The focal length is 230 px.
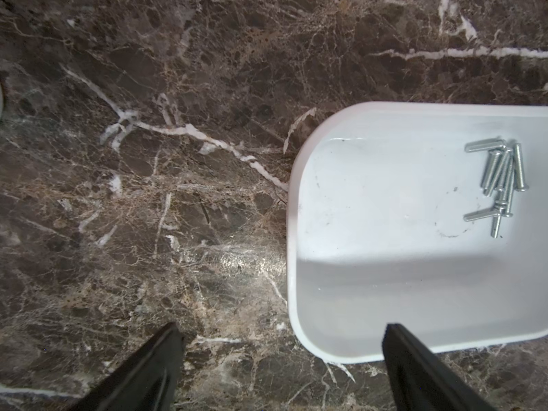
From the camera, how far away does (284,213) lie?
199 mm

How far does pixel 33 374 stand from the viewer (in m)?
0.212

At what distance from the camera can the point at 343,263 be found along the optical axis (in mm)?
214

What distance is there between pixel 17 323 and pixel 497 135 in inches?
17.29

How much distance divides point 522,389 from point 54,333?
0.539 m

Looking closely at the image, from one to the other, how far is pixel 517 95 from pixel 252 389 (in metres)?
0.364

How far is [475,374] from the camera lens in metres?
0.273

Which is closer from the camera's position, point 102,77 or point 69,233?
point 102,77

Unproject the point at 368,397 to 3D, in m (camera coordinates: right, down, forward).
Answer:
(0.110, 0.207, 0.261)

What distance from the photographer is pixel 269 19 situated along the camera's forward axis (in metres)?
0.165

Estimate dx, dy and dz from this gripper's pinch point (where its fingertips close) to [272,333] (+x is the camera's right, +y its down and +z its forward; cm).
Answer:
(-0.6, 6.8, 13.2)

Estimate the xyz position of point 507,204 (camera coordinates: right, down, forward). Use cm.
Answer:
(22.7, -0.1, 21.4)

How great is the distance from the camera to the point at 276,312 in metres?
0.222

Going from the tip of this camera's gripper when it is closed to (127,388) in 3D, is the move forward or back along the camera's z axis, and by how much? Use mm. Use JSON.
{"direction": "back", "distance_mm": 31}

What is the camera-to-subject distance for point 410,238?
0.706ft

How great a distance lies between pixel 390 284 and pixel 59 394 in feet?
1.067

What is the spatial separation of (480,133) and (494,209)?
0.249ft

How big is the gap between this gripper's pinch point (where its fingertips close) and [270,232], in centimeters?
11.1

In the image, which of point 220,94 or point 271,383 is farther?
point 271,383

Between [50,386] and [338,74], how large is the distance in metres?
0.357

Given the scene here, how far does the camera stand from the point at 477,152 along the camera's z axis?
201mm

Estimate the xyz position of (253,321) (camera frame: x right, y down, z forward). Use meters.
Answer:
(-0.019, 0.104, 0.222)

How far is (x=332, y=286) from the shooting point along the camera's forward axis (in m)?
0.219

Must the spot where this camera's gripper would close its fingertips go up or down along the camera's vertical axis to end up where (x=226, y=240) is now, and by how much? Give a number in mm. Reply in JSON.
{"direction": "up", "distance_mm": 22}

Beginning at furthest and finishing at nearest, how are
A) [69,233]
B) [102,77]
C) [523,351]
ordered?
[523,351] → [69,233] → [102,77]

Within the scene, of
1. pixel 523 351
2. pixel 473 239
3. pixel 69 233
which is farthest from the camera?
pixel 523 351

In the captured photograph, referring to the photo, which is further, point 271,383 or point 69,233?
point 271,383
